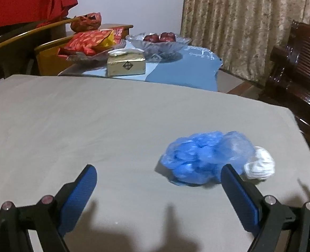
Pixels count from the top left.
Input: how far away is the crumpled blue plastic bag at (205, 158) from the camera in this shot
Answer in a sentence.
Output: From the lens, the crumpled blue plastic bag at (205, 158) is about 19.6 centimeters away.
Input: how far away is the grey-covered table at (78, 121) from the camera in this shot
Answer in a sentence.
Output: From the lens, the grey-covered table at (78, 121) is about 31.6 centimeters away.
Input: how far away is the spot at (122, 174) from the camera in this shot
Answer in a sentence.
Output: From the lens, the spot at (122, 174) is about 22.8 centimeters away.
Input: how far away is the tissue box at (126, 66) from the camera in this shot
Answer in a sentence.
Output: From the lens, the tissue box at (126, 66) is about 46.7 centimeters away.
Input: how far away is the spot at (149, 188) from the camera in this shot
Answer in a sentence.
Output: From the lens, the spot at (149, 188) is about 21.2 centimeters away.
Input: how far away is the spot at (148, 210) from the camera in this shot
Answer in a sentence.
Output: From the lens, the spot at (148, 210) is about 18.7 centimeters away.
